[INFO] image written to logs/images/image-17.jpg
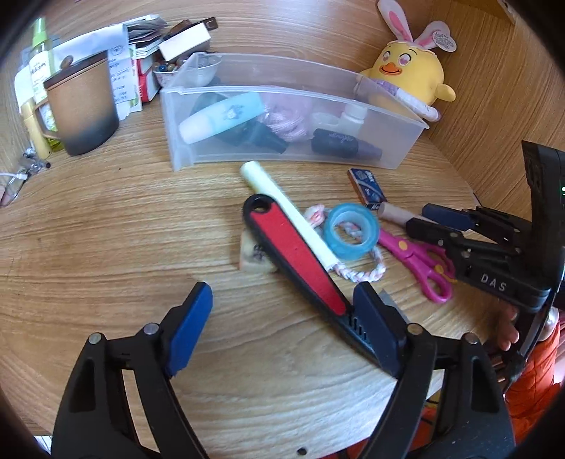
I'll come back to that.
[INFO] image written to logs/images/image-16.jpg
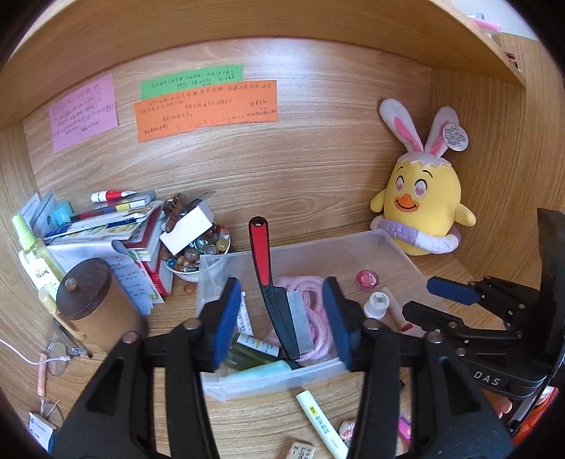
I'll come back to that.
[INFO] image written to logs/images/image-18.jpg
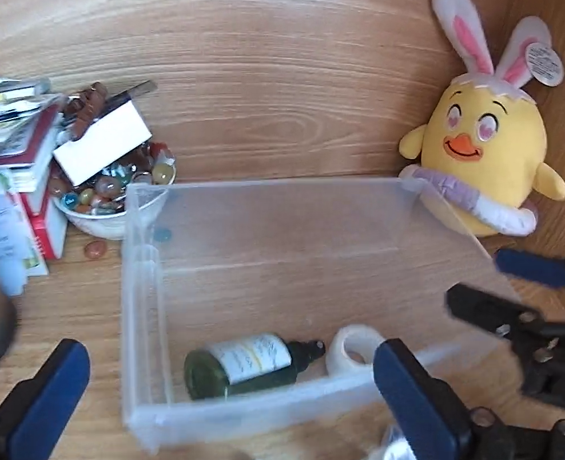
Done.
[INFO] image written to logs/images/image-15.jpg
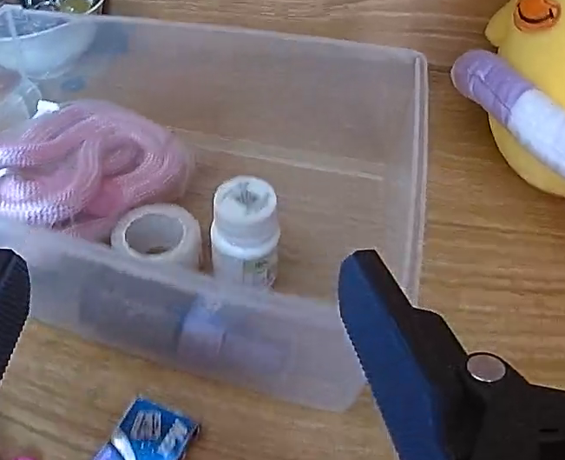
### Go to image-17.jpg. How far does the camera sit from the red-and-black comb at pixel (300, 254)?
12.3 cm

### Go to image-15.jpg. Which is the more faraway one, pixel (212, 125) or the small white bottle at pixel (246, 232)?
pixel (212, 125)

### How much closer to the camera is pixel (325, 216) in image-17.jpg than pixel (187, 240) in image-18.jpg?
11.6 cm

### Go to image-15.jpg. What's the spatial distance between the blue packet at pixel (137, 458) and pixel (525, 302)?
18.8 cm

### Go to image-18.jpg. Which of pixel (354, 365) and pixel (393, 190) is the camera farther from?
pixel (393, 190)

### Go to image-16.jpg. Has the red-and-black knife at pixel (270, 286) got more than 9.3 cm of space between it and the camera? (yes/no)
yes

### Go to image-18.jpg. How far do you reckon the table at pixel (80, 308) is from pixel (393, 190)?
27.9 cm

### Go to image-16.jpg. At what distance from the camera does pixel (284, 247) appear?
27.3 cm

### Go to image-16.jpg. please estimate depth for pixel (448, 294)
15.5 cm

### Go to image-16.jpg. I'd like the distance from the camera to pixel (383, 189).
40.4 cm

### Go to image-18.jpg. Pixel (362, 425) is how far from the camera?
20.6 cm

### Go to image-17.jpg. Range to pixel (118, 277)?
11.2 cm

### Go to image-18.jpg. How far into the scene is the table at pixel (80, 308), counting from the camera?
23.2 cm

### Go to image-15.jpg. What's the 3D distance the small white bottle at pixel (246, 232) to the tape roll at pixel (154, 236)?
5.0 cm

